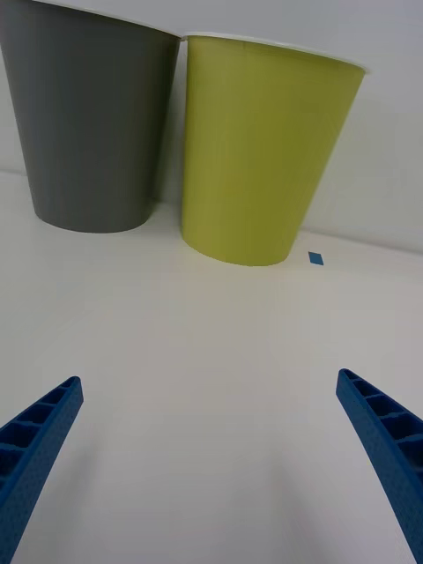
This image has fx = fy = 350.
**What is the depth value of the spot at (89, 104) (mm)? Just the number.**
358

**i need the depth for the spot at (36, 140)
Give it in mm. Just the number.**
384

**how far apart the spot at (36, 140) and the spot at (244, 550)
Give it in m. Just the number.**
0.420

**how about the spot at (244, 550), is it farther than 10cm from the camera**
yes

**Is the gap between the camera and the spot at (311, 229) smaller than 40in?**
yes

